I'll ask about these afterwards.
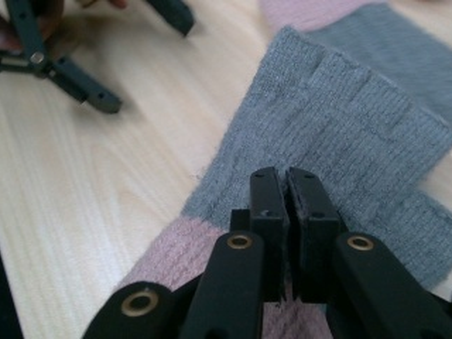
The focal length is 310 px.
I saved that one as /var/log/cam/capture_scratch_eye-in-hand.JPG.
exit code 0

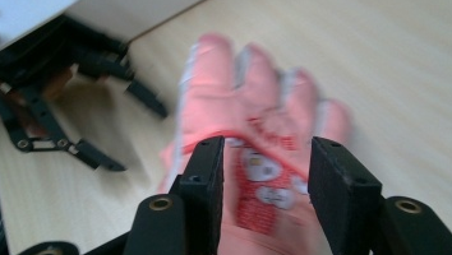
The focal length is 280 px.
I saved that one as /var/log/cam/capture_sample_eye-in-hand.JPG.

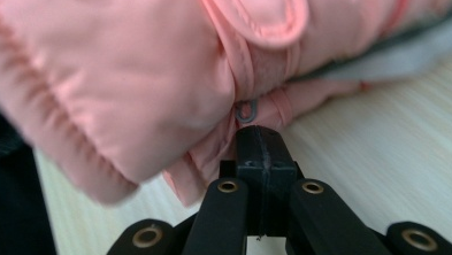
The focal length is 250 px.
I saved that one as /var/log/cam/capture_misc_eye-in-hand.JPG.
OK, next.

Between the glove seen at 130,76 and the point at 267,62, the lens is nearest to the glove seen at 130,76.
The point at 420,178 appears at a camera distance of 10.5 centimeters.
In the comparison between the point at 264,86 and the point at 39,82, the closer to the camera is the point at 39,82.
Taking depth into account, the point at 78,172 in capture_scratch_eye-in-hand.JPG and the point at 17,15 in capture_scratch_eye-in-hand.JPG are 9.1 centimeters apart.
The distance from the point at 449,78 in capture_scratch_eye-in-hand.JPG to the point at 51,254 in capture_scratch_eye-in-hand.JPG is 24.0 centimeters.
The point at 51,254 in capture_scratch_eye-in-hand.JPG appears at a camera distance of 17.1 centimeters.
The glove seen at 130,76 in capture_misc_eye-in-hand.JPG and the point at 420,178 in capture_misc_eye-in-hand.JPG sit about 12.1 centimeters from each other.
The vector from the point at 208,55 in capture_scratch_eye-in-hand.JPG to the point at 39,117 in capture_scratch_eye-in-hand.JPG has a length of 12.7 centimeters.
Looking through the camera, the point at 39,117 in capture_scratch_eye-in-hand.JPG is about 22.5 centimeters away.
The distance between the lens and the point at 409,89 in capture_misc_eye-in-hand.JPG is 11.9 centimeters.
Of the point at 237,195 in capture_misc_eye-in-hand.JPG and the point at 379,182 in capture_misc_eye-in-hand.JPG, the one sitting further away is the point at 379,182 in capture_misc_eye-in-hand.JPG.
